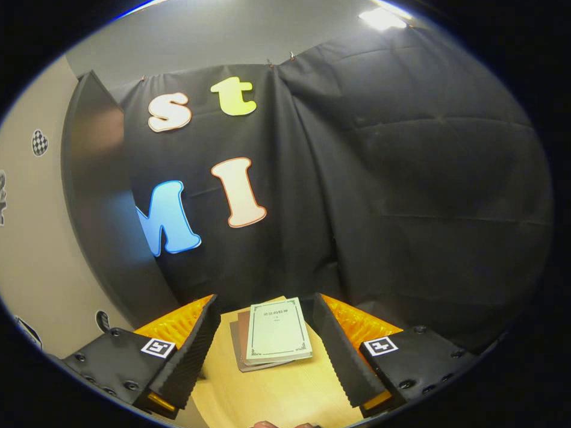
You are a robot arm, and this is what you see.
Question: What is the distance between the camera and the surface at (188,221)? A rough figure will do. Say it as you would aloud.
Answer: Twenty-seven inches.

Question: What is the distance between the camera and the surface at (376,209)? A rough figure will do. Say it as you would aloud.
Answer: Twenty-six inches.

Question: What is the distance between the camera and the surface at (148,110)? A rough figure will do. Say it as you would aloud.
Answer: Twenty-one inches.

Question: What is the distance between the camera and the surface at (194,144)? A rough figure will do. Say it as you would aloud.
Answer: Twenty-seven inches.

